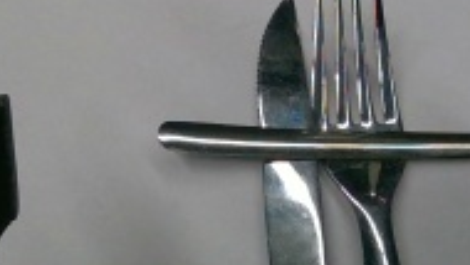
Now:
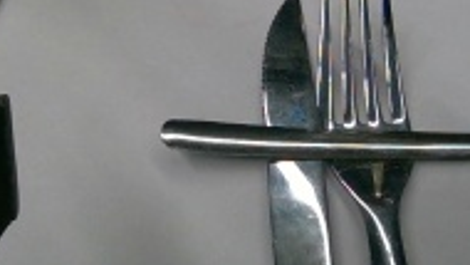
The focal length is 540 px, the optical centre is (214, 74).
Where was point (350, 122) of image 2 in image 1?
[343, 123]
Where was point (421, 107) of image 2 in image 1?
[414, 108]
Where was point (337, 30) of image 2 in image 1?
[331, 33]
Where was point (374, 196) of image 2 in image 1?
[369, 196]
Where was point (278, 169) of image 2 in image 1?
[273, 169]
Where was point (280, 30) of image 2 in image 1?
[275, 34]
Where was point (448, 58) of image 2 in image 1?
[440, 59]
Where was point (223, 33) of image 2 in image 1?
[219, 36]
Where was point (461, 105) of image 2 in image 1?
[452, 105]
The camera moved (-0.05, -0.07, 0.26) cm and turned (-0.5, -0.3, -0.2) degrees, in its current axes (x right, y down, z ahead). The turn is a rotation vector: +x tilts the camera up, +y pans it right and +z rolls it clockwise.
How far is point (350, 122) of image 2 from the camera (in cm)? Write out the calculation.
In image 1: (343, 123)
Lens distortion: small
Corrected for the turn = (343, 123) rotated by (0.5, 0.3, 0.2) degrees = (346, 119)
Shift in x = 346 − 350 = -4 px, too small to triangulate
Estimated depth ≈ 14.6 cm
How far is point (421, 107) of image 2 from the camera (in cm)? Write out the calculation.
In image 1: (414, 108)
Lens distortion: small
Corrected for the turn = (414, 108) rotated by (0.5, 0.3, 0.2) degrees = (417, 104)
Shift in x = 417 − 421 = -4 px, too small to triangulate
Estimated depth ≈ 14.8 cm
